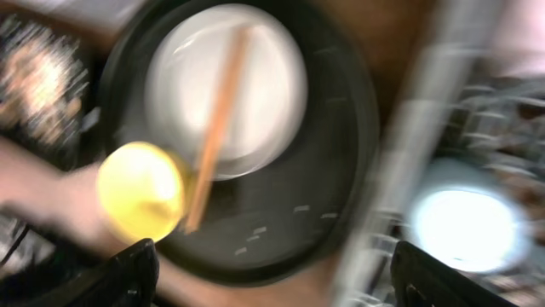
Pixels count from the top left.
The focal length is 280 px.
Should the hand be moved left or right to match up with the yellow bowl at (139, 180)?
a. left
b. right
a
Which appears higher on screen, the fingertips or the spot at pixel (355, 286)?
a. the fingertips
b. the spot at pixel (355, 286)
a
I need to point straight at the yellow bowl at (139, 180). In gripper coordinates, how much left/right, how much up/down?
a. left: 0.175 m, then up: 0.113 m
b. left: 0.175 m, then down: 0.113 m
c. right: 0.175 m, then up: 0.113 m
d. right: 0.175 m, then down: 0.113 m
b
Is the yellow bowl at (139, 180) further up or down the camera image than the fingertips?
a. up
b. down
a
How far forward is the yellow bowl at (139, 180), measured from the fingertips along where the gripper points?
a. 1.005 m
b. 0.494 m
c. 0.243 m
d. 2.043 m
c
